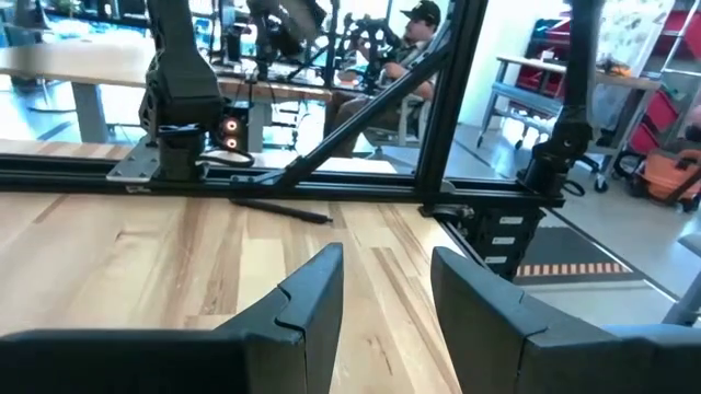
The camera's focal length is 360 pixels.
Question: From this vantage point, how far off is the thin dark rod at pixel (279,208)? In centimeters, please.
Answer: 47.6cm.

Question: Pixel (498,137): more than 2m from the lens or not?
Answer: Yep.

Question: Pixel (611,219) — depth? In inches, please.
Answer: 98.7in.

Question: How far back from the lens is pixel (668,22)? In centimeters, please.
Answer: 299.5cm.

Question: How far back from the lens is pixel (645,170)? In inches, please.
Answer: 116.5in.

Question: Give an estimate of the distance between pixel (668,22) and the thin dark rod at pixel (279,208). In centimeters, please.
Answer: 405.1cm.

